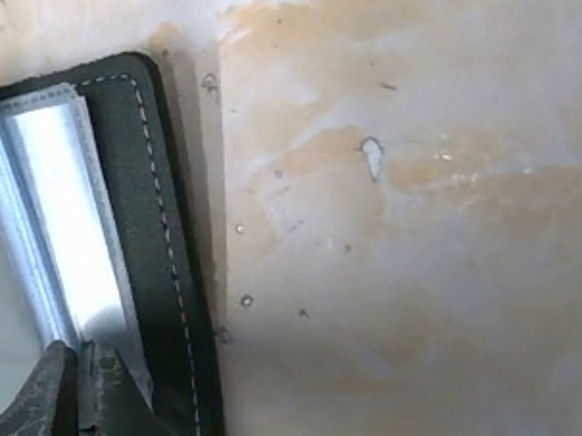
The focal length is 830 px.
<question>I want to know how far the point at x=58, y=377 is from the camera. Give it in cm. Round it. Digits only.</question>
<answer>12</answer>
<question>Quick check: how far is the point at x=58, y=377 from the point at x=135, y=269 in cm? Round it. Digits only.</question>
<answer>3</answer>
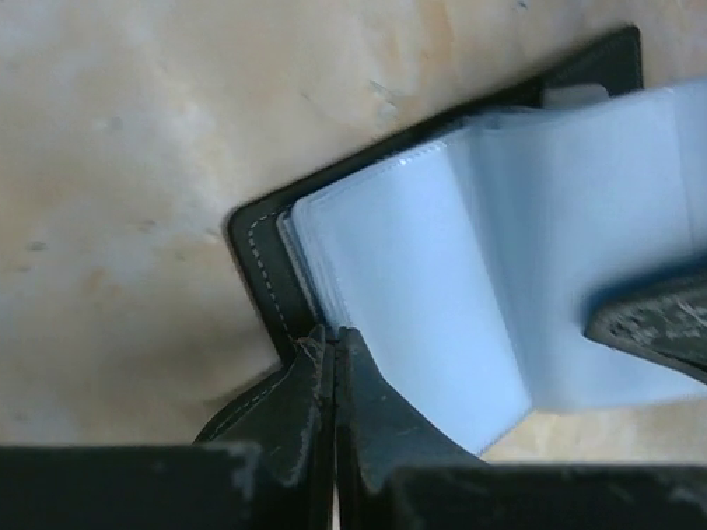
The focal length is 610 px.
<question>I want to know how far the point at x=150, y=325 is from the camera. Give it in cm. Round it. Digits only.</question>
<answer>13</answer>
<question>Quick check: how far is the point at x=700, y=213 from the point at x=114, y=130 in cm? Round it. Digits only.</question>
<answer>14</answer>
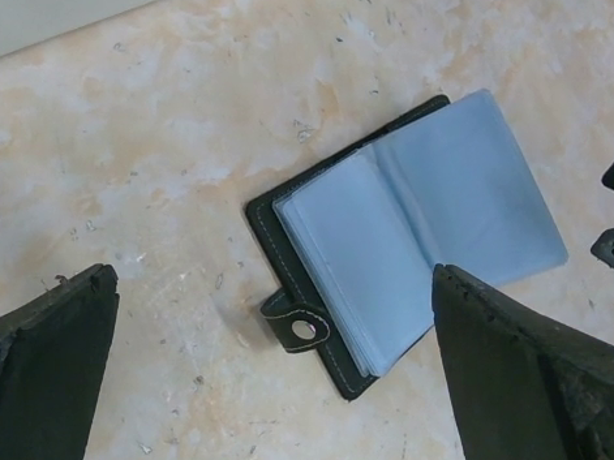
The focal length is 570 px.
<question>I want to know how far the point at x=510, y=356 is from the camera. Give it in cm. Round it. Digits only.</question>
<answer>10</answer>
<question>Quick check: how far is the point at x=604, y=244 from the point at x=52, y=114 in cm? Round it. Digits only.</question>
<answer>21</answer>
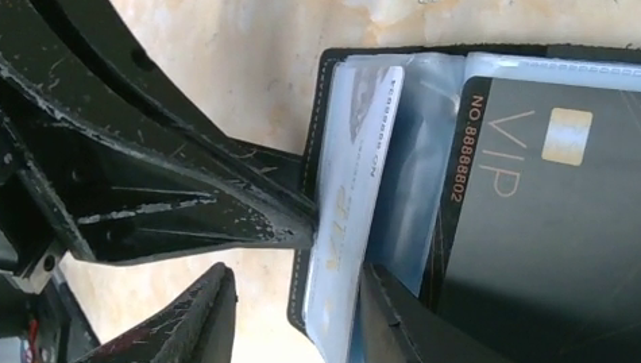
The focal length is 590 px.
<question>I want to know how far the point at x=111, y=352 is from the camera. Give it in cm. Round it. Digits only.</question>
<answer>9</answer>
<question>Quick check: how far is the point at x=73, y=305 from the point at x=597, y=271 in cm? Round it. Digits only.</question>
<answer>44</answer>
